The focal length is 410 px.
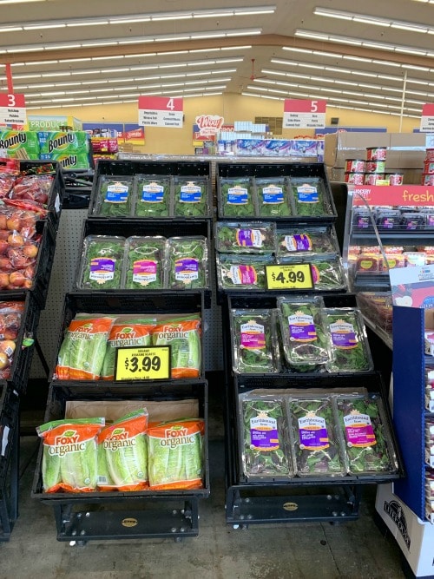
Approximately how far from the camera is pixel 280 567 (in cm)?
178

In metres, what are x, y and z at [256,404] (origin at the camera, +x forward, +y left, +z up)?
(1.98, -0.19, -0.56)

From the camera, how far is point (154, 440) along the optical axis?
5.84 ft

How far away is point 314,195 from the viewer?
2633mm

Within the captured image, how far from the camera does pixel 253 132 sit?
1162 cm

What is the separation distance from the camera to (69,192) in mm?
2840

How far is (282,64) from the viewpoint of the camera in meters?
14.9

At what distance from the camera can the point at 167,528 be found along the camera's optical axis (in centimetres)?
182

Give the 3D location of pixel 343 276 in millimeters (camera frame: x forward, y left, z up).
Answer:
(2375, -732, 76)

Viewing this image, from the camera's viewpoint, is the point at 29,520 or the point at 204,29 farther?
the point at 204,29

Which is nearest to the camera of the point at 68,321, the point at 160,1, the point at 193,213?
the point at 68,321

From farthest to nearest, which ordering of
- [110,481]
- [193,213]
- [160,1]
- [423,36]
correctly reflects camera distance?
1. [423,36]
2. [160,1]
3. [193,213]
4. [110,481]

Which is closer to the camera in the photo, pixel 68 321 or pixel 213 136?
pixel 68 321

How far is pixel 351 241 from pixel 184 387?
1.41 m

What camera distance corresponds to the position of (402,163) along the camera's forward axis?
15.5 feet

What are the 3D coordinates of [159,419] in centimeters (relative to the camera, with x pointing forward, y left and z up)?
(204, 29, -65)

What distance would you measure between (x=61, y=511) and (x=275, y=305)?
144 cm

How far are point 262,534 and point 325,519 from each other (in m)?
0.30

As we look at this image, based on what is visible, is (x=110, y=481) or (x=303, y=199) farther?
(x=303, y=199)

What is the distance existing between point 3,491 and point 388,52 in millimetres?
14462

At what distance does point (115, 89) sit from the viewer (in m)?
17.3

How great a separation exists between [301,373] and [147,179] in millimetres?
1588

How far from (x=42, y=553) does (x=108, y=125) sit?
18.8m
